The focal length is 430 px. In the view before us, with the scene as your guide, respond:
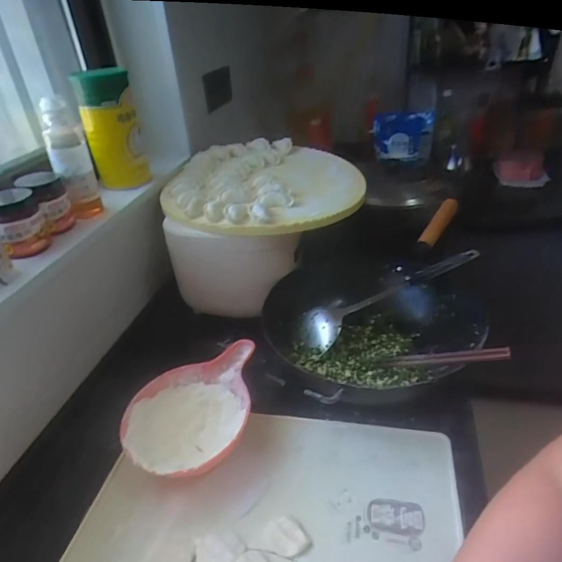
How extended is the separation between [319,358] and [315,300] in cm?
12.9

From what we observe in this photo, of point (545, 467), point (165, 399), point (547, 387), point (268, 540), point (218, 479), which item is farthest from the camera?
point (547, 387)

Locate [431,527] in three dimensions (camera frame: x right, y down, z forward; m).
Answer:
(0.169, 0.278, 0.487)

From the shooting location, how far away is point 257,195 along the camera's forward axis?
0.794 m

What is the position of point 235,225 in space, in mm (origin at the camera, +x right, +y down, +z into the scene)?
(-74, -90, 694)

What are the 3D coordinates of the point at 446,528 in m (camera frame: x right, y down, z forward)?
(0.186, 0.279, 0.484)

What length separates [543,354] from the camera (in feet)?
4.099

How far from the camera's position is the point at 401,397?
0.554 meters

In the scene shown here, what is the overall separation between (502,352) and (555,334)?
881 mm

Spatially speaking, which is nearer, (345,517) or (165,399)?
(345,517)

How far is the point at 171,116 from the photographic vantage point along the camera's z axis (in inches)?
37.43

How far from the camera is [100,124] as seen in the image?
2.642ft

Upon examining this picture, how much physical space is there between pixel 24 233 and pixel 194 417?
35.5cm

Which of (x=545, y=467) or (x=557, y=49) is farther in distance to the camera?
(x=557, y=49)

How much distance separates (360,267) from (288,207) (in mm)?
177

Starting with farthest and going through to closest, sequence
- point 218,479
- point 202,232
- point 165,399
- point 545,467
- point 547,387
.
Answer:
point 547,387
point 202,232
point 165,399
point 218,479
point 545,467

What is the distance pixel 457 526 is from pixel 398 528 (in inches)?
2.60

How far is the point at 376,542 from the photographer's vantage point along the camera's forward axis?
0.481 m

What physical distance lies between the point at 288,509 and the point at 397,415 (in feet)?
0.689

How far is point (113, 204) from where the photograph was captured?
911mm

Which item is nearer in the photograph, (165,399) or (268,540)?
(268,540)

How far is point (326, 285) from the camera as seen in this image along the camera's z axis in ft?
2.617

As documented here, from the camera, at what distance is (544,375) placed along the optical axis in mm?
1287
